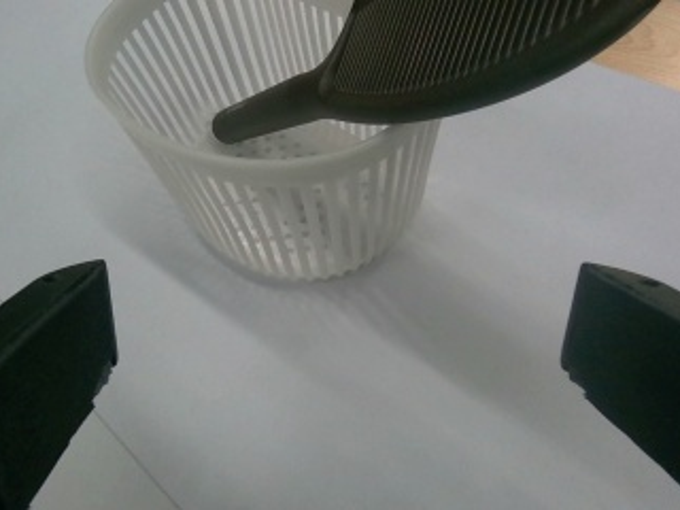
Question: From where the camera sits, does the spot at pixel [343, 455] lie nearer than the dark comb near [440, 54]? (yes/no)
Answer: No.

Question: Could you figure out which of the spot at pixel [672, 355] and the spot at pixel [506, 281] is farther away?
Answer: The farther one is the spot at pixel [506, 281].

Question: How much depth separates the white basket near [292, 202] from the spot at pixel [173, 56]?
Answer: By about 0.059 m.

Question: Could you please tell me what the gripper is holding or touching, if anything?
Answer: Nothing.

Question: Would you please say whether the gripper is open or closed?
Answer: The gripper is open, with its two jaws spread wide apart.

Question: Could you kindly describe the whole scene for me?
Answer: A white slatted plastic basket stands on a pale, plain surface, with a dark comb resting in it, handle first. Two dark gripper jaws show at the left and right edges, and a patch of wood-coloured surface is visible in the top right corner.

